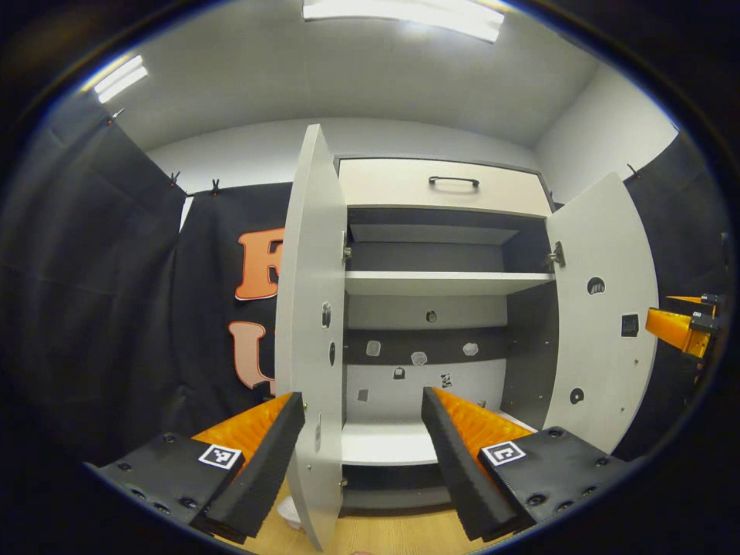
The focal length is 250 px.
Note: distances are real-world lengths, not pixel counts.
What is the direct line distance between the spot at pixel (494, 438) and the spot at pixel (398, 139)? 128.0 cm
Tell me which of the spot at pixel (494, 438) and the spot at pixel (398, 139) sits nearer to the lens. the spot at pixel (494, 438)
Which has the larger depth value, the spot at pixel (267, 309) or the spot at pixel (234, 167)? the spot at pixel (234, 167)
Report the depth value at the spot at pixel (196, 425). 29.0 cm
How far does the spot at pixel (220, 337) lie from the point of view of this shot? 38.2 cm
